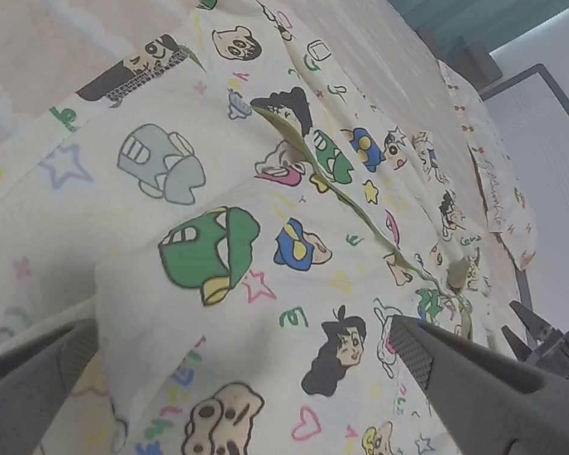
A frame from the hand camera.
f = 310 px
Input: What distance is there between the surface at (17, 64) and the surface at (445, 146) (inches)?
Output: 29.4 inches.
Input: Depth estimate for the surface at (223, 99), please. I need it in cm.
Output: 17.9 centimeters.
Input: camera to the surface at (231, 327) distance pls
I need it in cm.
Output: 14.4 centimeters.
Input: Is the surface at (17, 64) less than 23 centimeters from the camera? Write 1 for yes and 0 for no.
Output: 1
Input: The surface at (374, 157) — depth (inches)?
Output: 11.6 inches.
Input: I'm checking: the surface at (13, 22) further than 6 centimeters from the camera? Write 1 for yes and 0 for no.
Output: 1
